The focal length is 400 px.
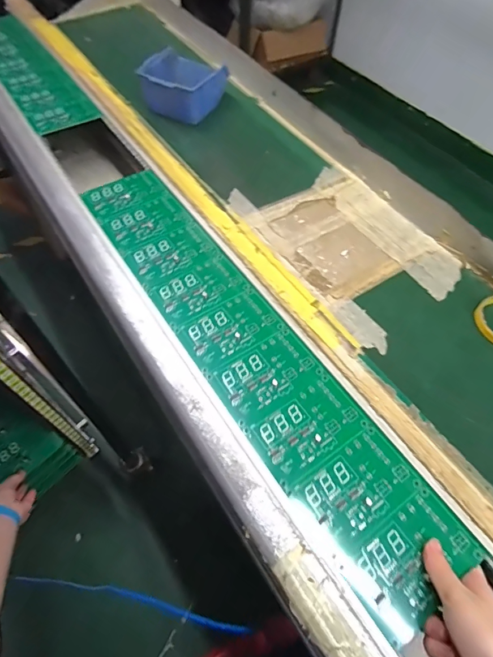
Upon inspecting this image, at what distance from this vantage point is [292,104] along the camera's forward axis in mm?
729

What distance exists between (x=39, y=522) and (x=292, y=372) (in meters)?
0.89

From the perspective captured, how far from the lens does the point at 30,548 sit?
38.82 inches

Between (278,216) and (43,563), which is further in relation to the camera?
(43,563)

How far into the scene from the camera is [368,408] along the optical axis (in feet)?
1.47

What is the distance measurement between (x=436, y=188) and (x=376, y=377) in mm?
2114

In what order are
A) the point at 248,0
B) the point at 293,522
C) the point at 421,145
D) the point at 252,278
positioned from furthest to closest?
the point at 421,145 → the point at 248,0 → the point at 252,278 → the point at 293,522

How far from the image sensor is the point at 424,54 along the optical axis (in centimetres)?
201.8

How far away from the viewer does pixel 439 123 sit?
6.494 feet

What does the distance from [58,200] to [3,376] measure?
277mm

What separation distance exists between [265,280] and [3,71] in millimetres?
807

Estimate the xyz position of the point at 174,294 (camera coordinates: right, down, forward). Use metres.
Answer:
(-0.096, -0.046, 0.537)

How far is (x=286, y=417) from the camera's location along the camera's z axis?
1.457ft

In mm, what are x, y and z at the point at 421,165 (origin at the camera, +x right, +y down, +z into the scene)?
(981, -912, 2211)

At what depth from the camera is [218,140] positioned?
733 mm

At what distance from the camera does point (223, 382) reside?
1.524ft

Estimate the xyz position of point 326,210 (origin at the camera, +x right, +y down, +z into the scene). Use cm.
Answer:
(12.7, -18.6, 62.8)

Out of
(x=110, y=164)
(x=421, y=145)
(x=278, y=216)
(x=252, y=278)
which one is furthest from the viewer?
(x=421, y=145)

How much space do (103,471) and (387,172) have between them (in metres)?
0.99

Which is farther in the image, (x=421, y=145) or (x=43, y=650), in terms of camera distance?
(x=421, y=145)

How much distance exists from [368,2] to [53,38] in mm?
1783

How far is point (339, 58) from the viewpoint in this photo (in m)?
2.17

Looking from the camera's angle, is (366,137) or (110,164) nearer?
(110,164)
